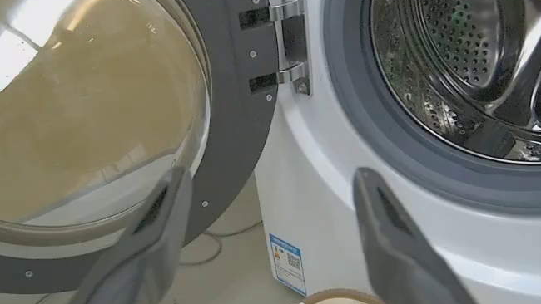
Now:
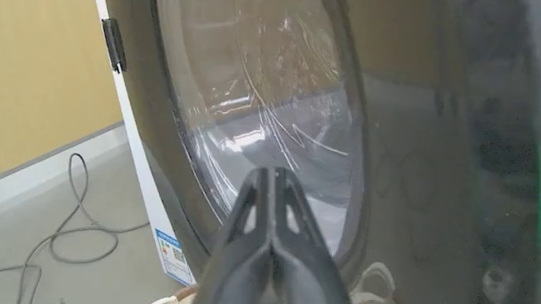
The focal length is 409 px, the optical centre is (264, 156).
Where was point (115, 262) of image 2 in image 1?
[221, 265]
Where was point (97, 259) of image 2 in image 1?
[204, 262]
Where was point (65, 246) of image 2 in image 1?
hidden
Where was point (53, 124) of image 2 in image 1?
hidden
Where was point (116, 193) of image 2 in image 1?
hidden
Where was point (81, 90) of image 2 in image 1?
hidden
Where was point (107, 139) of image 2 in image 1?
hidden
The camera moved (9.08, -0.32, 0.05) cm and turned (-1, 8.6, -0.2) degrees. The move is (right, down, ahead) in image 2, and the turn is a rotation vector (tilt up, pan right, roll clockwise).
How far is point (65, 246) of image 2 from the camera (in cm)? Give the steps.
In image 1: hidden, so can't triangulate
Estimated depth ~ 90.4 cm
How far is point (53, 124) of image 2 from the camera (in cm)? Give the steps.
In image 1: hidden, so can't triangulate
Estimated depth ~ 109.4 cm
